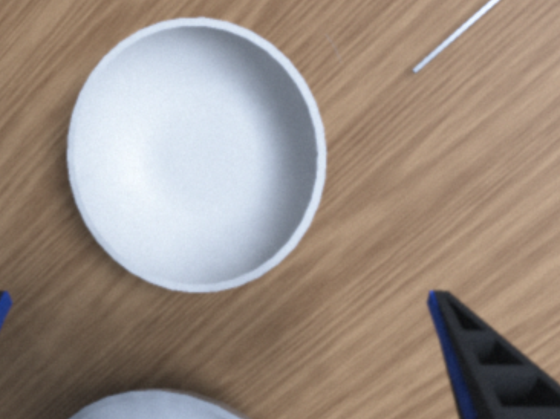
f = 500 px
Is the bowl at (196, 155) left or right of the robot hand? left
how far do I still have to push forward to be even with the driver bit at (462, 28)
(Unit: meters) 0.109 meters
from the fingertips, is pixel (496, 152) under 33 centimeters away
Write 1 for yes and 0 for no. 1
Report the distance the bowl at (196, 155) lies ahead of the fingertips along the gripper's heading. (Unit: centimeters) 10.2 centimeters
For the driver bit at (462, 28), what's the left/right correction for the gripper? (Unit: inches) 3.5 inches to the right
